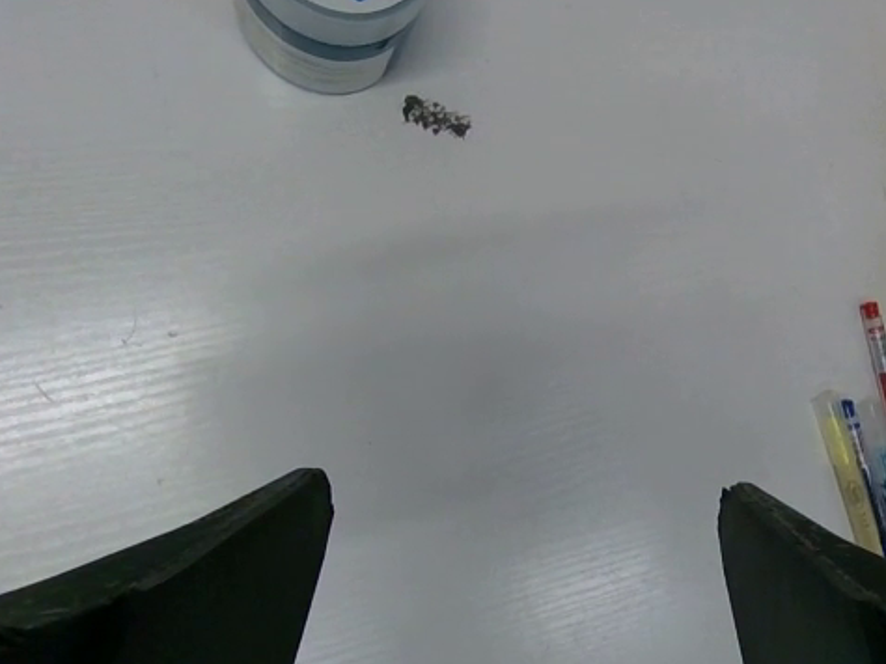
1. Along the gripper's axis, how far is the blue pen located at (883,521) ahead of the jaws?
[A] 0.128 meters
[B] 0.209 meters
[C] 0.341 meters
[A]
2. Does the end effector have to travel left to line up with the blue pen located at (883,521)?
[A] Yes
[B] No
[B]
